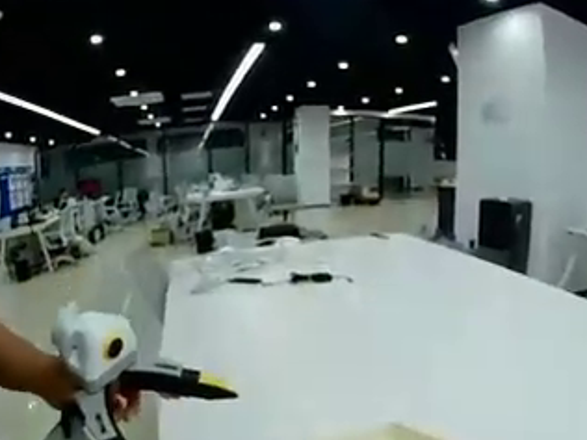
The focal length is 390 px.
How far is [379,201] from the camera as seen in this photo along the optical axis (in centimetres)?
598.1

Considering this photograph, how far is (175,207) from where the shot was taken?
6582mm

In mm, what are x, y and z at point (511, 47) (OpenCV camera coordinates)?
(1619, -1495, 2608)

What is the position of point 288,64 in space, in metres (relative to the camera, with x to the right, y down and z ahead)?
(-0.149, -2.140, 5.109)

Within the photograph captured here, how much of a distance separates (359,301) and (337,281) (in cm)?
21.8

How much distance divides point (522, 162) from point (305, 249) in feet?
6.576

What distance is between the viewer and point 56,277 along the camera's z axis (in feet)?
15.351

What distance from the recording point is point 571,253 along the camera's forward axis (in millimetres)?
2530

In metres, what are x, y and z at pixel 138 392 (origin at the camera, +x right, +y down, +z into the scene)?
(-0.188, 0.185, 0.399)

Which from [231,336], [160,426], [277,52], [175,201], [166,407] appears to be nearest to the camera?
[160,426]

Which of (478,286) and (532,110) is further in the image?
(532,110)

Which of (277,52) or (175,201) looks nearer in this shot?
(277,52)

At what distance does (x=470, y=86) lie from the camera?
3.154 meters

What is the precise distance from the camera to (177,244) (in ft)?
18.554

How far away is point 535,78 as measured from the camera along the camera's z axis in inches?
95.75

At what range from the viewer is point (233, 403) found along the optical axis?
0.632 meters

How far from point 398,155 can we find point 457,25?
2600mm

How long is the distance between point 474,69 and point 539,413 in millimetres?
3307

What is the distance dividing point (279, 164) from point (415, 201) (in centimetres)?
233.4

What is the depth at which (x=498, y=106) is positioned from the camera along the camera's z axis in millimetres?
2844

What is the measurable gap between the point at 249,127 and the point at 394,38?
3.103 meters

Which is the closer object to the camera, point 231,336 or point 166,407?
point 166,407

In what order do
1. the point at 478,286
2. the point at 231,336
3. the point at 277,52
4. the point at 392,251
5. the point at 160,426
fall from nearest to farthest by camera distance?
the point at 160,426 → the point at 231,336 → the point at 478,286 → the point at 392,251 → the point at 277,52
